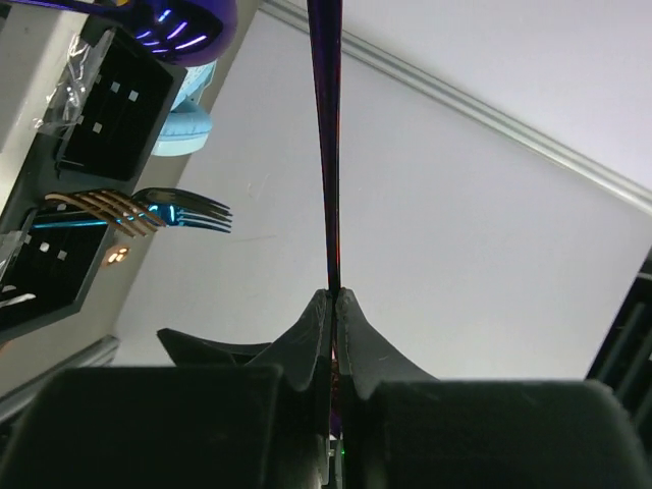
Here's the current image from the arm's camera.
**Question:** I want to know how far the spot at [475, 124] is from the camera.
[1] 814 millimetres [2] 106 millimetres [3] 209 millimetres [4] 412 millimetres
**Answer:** 1

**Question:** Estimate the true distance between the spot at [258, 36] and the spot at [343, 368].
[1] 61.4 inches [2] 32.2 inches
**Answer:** 2

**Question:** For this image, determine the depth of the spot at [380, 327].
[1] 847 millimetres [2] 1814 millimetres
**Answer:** 1

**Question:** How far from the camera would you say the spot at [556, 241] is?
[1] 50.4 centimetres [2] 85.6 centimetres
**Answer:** 2

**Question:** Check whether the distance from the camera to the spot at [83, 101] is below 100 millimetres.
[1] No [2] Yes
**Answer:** 1

